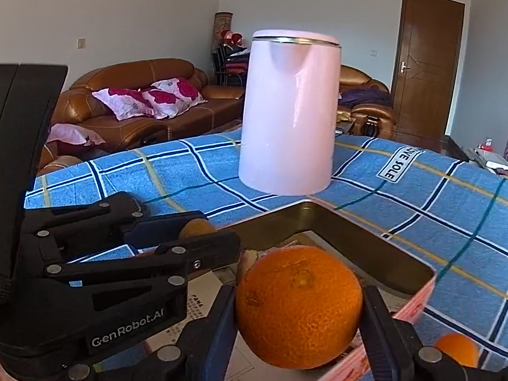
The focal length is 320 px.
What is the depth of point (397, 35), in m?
3.590
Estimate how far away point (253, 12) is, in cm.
375.3
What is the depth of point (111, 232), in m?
0.161
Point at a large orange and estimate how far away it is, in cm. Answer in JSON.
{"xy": [299, 299], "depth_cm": 9.7}
